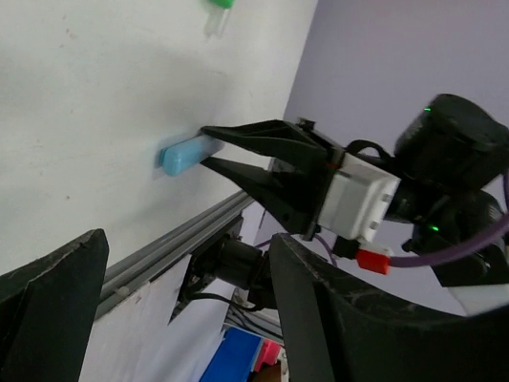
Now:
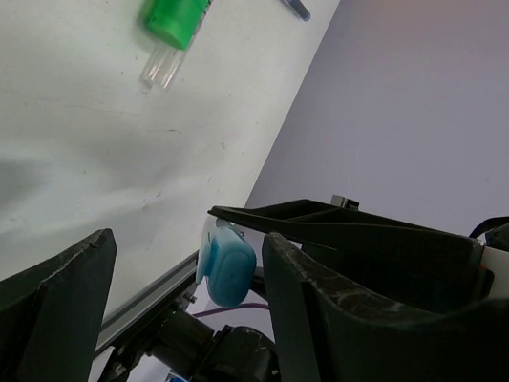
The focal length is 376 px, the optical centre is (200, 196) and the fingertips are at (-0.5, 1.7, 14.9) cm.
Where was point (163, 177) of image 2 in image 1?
[214, 111]
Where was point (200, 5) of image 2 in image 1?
out of view
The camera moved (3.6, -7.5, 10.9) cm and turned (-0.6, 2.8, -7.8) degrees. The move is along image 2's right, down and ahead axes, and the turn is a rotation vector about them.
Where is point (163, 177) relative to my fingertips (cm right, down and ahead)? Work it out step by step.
Same point in image 1: (214, 111)
Lens distortion: small
With the camera's turn undone = (214, 111) rotated by (0.6, -2.8, 7.8) degrees = (207, 108)
Disparity in y = 108 - 177 = -69 px
Pixels from centre = 108 - 196 = -88 px
Depth = (focal length * move down - pixels from centre * move ahead) / disparity = (376 * (-7.5) - (-88) * 10.9) / (-69) = (-2820 - (-959.2)) / (-69) = -1860.8 / (-69) = 27.0 cm
Right of the camera = (x - centre x) * depth / focal length = (163 - 200) * 27.0 / 376 = -2.7 cm
Down from the camera = (y - centre y) * depth / focal length = (177 - 196) * 27.0 / 376 = -1.4 cm
From the fingertips = (right, down, depth) - fingertips = (-2.7, -1.4, 27.0) - (-0.5, 1.7, 14.9) = (-2.2, -3.1, 12.1) cm
Is that point where the fingertips would close? no
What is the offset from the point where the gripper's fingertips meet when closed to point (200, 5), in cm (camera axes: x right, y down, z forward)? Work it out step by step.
Same point in image 1: out of view, so can't triangulate
Depth by eye ~ 16.8 cm
Right of the camera = (x - centre x) * depth / focal length = (200 - 200) * 16.8 / 376 = 0.0 cm
Down from the camera = (y - centre y) * depth / focal length = (5 - 196) * 16.8 / 376 = -8.5 cm
From the fingertips = (right, down, depth) - fingertips = (0.0, -8.5, 16.8) - (-0.5, 1.7, 14.9) = (0.5, -10.2, 1.9) cm
Is that point where the fingertips would close? no
